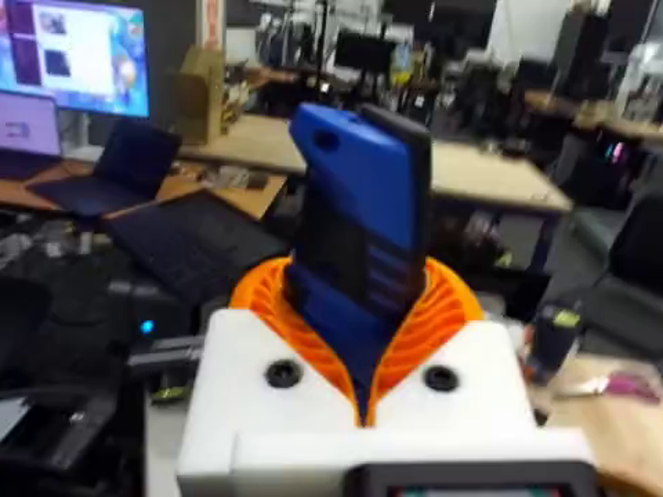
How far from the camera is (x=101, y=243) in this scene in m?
2.980

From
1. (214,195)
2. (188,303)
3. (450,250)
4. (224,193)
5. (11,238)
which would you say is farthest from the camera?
(11,238)

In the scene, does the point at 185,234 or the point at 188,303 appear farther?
the point at 185,234

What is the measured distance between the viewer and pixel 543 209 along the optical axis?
2.178 metres

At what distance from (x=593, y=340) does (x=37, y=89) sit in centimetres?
239.2

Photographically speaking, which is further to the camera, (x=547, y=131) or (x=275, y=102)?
(x=547, y=131)

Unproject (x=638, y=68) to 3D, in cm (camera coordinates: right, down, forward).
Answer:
(281.0, -165.2, 447.3)

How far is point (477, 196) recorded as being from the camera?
218.7 cm

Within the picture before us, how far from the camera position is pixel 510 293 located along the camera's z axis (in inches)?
66.71

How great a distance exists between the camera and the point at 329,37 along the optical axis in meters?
4.531

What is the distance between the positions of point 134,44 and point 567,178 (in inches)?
165.88

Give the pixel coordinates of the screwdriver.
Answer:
(355, 249)

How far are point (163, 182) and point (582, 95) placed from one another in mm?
4534

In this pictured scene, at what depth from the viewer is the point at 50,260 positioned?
275.5cm

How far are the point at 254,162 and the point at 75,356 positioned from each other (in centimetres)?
106.6

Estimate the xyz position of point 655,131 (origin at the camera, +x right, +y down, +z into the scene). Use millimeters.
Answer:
(2573, -929, 3887)

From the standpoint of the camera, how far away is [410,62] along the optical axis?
4.863 m

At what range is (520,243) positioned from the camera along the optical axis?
11.677 feet
